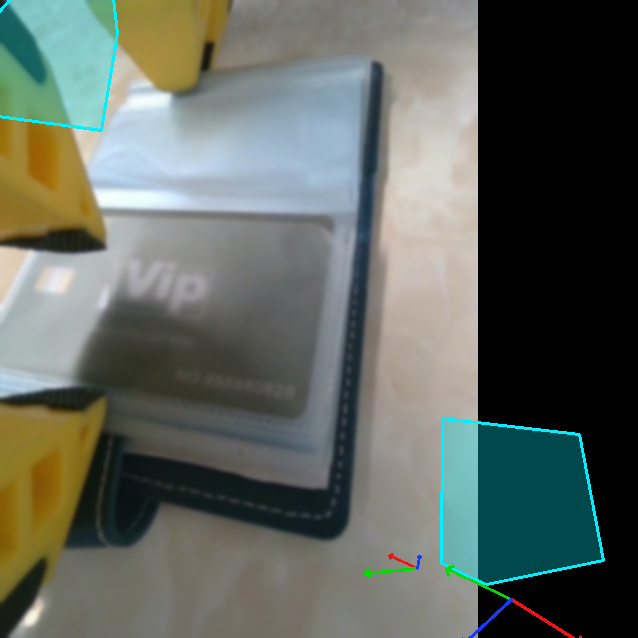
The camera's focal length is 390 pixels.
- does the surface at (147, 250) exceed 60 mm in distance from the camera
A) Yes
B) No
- A
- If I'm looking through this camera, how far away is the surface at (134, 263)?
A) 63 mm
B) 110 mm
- B
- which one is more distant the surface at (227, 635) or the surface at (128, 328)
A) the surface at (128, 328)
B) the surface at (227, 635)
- A
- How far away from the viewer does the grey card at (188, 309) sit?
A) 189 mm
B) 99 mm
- B
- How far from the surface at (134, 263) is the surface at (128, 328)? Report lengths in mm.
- 21 mm
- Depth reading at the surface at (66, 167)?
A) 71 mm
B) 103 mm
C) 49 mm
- A
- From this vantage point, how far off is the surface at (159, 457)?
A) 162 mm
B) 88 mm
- B
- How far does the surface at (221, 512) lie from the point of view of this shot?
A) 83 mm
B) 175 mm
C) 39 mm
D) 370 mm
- A
